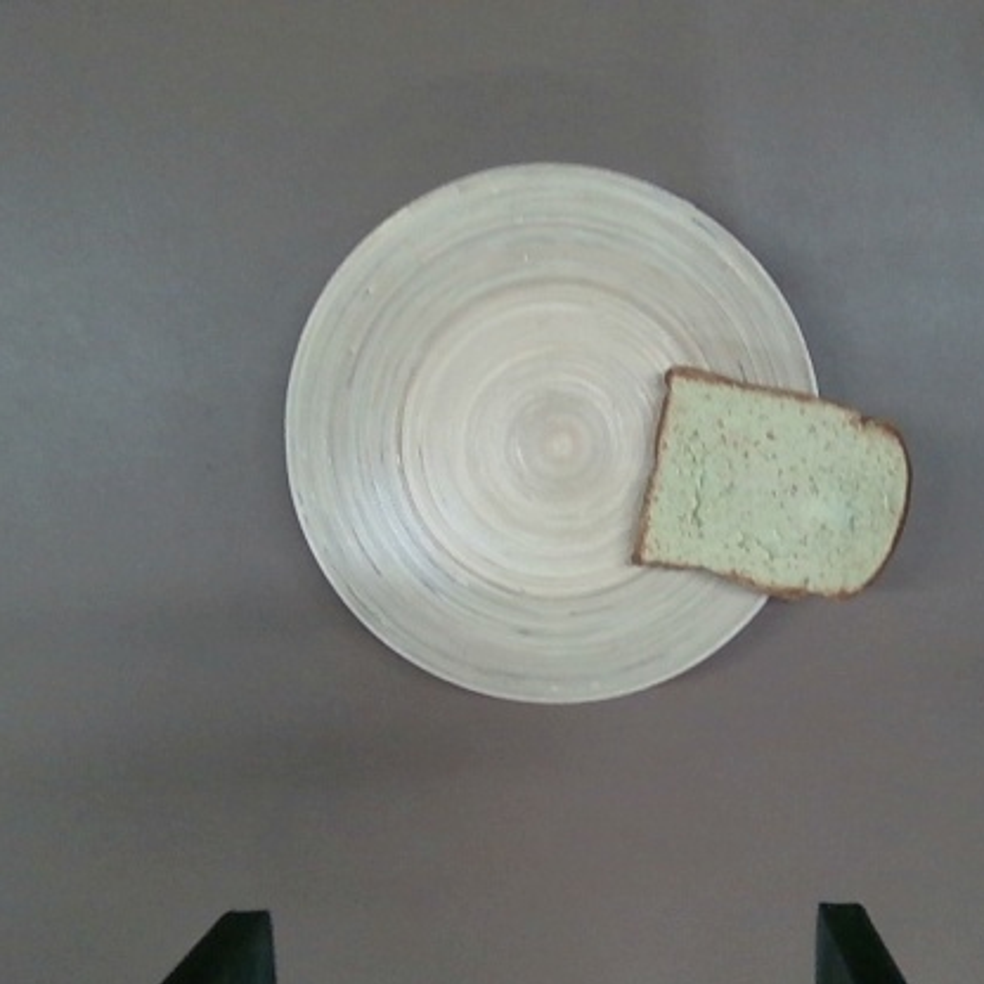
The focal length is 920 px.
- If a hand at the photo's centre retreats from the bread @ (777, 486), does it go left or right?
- left
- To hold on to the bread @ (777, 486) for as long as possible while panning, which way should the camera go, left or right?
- right
